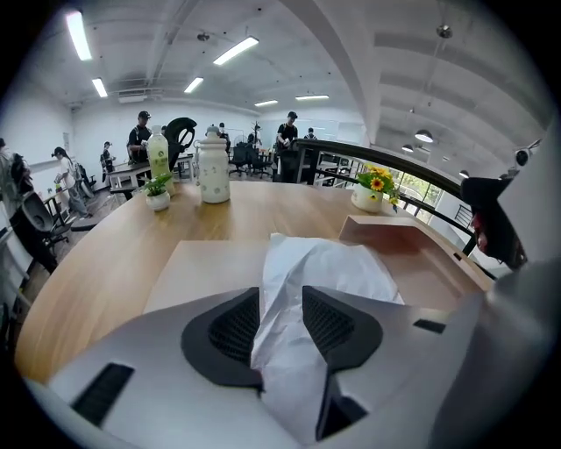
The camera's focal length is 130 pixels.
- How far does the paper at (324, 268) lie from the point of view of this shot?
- 0.174 m
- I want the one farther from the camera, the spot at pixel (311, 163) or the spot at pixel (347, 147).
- the spot at pixel (311, 163)
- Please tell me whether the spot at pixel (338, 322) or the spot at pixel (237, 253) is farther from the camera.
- the spot at pixel (237, 253)
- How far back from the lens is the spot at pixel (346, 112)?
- 3.759 m
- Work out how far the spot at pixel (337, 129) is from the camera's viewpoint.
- 4.131 m
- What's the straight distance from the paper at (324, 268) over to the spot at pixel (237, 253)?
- 0.127 m
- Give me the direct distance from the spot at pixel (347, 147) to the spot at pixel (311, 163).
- 0.314 m
